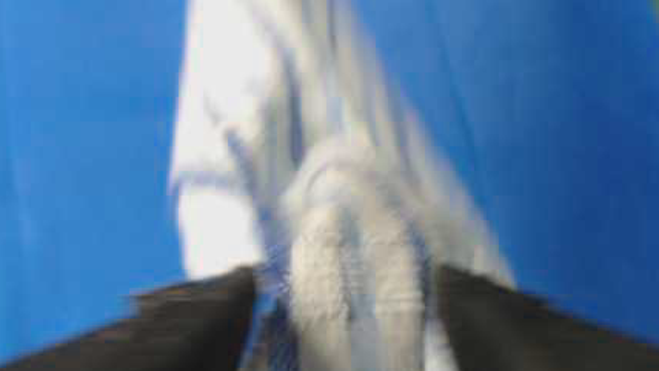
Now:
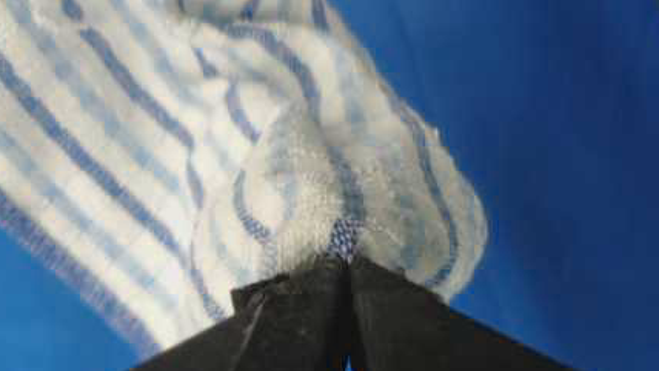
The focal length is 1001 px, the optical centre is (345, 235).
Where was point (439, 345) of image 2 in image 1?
on the gripper
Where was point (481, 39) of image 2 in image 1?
[540, 144]
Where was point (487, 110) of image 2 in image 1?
[540, 209]
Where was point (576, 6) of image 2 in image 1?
[628, 124]
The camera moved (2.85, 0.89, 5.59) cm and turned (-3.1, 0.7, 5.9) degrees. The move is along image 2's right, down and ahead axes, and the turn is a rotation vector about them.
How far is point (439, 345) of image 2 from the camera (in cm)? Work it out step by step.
In image 1: it moves with the camera, so can't triangulate
Estimated depth ≈ 10.6 cm
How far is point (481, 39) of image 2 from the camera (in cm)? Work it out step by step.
In image 1: (540, 144)
Lens distortion: small
Without the rotation = (540, 144) rotated by (3.1, -0.7, -5.9) degrees = (515, 70)
Shift in x = 515 − 481 = 34 px
Pixels from centre = 515 − 345 = 170 px
Depth = (focal length × move right − pixels from centre × move ahead) ÷ shift = (1001 × 2.85 − 170 × 5.59) ÷ 34 = (2852.85 − 950.3) ÷ 34 = 1902.55 ÷ 34 = 56.0 cm
